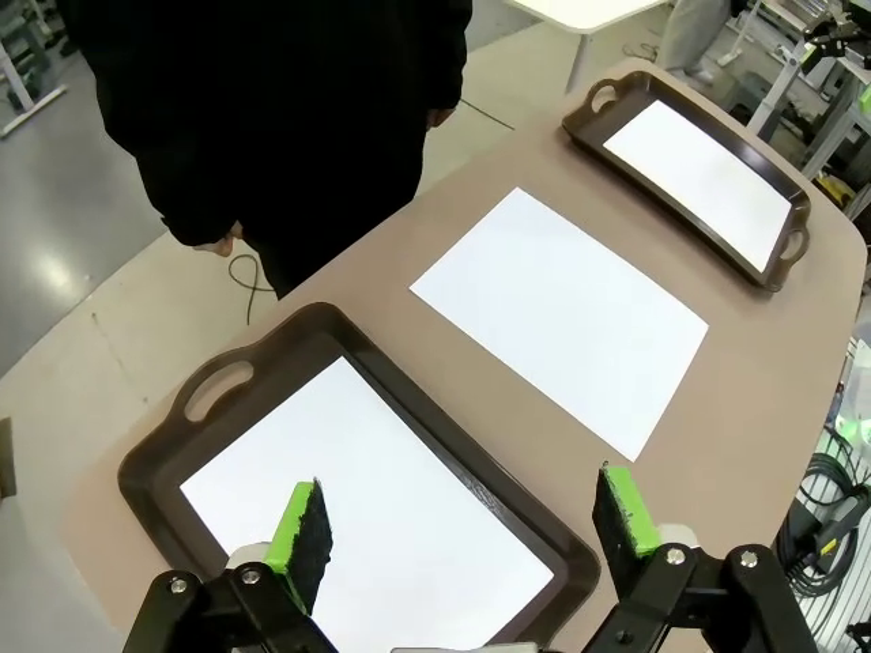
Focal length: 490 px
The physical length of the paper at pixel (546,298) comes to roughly 11.8 inches.
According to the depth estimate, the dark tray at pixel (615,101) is 27.8 inches from the camera.
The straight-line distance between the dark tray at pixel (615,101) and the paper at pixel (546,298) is 16.4 inches.
